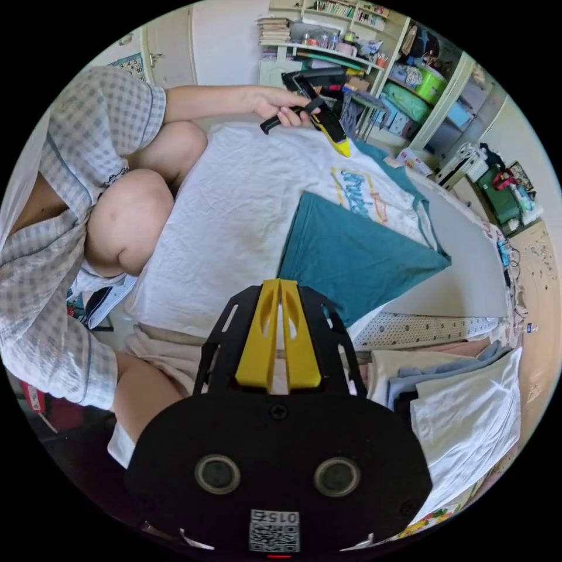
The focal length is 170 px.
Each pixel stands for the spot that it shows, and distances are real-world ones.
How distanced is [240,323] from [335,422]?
62mm

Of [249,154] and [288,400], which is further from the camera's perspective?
[249,154]

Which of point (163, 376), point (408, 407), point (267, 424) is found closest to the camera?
point (267, 424)

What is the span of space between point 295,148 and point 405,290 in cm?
48.8

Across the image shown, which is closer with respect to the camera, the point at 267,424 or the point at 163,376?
the point at 267,424

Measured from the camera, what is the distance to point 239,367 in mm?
64

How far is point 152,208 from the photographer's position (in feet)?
0.843

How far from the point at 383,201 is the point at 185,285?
1.780 feet

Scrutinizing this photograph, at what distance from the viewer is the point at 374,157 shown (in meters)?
0.446

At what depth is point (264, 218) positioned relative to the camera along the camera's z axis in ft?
1.058

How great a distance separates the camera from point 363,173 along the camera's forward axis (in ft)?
1.316

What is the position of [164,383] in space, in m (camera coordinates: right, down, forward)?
(-0.227, 0.183, 0.240)

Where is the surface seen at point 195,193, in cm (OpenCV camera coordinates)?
(-20.2, -22.1, 31.8)

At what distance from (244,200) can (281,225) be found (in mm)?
101

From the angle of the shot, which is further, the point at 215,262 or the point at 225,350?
the point at 215,262

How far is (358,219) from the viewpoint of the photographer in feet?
1.150

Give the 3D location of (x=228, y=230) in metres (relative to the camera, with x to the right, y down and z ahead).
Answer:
(-0.109, -0.116, 0.309)

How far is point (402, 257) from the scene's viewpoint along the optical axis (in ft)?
1.131

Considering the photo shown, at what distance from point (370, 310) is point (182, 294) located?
370mm

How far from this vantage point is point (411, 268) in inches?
13.45

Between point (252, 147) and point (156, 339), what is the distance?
545 millimetres

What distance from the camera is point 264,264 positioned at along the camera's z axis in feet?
0.994

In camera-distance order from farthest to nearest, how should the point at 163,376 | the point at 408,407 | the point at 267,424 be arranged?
the point at 163,376 > the point at 408,407 > the point at 267,424
